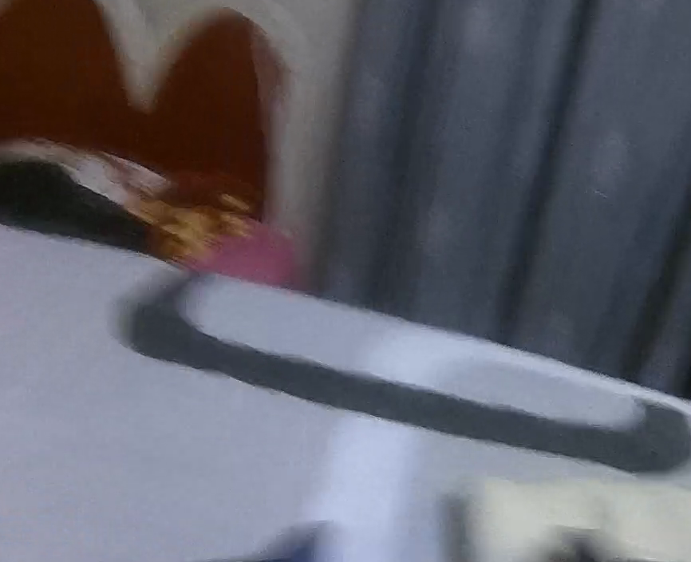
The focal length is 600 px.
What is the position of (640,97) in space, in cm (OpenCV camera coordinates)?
(48.2, -33.6, 89.9)

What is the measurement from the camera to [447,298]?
1054mm

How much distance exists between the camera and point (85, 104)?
1.165 meters

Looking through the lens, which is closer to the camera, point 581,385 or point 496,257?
point 581,385

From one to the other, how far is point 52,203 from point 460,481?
715 mm

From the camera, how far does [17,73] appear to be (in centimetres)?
117.7

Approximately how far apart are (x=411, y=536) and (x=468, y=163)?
2.903 ft

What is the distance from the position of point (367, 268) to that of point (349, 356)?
0.871 m

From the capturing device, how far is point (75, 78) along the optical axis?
1156mm

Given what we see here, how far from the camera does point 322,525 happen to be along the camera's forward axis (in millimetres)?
156

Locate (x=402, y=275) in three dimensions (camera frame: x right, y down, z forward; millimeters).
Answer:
(101, -11, 1068)

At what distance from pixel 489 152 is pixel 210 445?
87.8 centimetres

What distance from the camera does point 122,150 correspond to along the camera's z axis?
1169 mm

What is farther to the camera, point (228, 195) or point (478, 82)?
point (228, 195)

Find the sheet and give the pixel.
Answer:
(60, 414)

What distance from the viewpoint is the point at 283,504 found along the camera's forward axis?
16.1 centimetres

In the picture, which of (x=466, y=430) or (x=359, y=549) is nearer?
(x=359, y=549)

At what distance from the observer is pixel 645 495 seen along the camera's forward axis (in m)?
0.169
